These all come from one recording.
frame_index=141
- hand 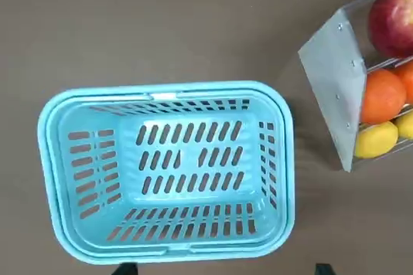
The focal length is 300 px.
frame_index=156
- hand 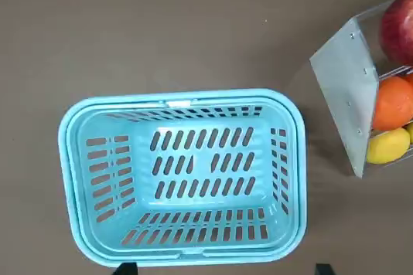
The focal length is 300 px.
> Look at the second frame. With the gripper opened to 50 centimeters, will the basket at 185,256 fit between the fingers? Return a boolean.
true
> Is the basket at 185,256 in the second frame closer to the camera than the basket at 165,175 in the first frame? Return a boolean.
true
